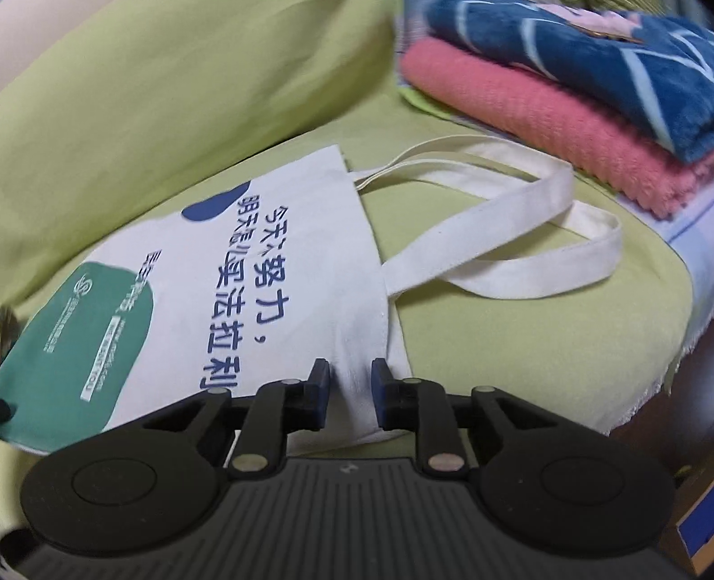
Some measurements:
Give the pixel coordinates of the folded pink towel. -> (559,114)
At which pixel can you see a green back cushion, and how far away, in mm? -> (177,87), 402 mm
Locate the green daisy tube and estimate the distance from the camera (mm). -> I can't answer that: there isn't a green daisy tube in the photo.
